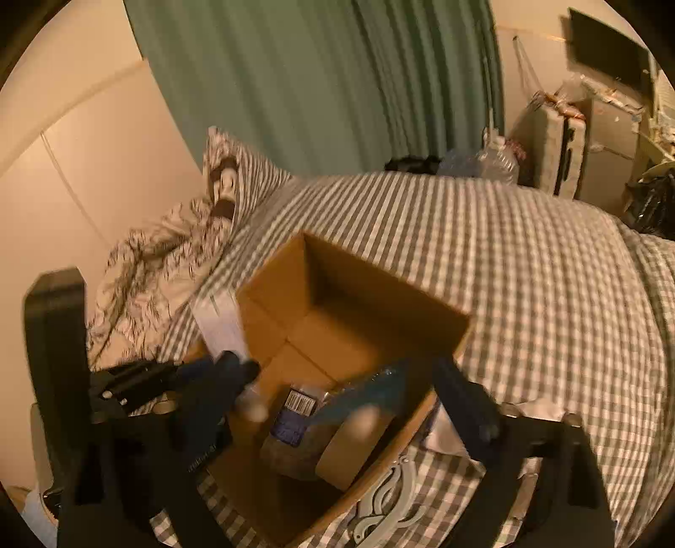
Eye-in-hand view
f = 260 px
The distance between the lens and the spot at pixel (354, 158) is 52.8 inches.
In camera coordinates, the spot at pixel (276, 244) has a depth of 16.9 inches.
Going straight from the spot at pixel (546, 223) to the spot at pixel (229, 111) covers 35.3 inches.
